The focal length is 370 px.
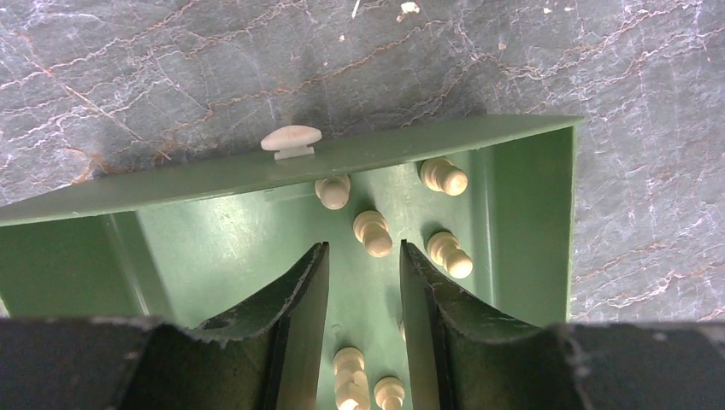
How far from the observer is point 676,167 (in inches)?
7.84

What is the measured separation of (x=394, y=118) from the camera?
0.170 metres

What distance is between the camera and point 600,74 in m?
0.179

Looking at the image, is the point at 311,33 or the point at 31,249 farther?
the point at 311,33

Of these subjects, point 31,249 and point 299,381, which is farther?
point 31,249

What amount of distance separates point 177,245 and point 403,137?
11.5 centimetres

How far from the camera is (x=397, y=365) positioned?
0.671ft

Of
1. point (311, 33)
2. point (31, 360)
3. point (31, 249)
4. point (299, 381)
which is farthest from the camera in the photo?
point (311, 33)

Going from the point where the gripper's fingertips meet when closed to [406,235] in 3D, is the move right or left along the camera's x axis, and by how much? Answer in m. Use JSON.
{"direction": "right", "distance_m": 0.021}

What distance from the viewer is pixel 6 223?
0.310 ft

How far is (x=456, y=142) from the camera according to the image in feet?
0.373

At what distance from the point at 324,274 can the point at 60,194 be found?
0.097 metres

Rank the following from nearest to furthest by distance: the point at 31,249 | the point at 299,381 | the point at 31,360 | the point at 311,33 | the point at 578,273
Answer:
1. the point at 31,360
2. the point at 299,381
3. the point at 31,249
4. the point at 311,33
5. the point at 578,273

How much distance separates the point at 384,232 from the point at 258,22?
0.102 meters

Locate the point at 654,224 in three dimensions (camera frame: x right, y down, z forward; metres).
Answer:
(0.162, 0.010, 0.207)

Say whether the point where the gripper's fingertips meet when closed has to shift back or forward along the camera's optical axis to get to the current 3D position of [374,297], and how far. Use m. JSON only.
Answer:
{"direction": "forward", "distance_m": 0.042}

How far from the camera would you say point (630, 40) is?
176 mm

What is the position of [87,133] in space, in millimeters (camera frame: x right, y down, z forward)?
(-117, -30, 153)

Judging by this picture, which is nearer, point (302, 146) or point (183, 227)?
point (302, 146)

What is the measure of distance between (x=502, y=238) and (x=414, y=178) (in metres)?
0.054

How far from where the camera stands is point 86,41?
144mm

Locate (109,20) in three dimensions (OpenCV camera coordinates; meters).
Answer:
(-0.102, -0.073, 0.143)

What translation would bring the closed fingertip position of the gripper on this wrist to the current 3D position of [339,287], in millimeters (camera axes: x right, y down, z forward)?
(-13, 23, 38)

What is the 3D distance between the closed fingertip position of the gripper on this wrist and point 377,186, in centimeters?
3.9

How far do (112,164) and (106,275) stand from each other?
4.7 centimetres

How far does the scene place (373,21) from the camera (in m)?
0.158

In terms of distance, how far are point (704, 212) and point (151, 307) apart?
0.988 ft
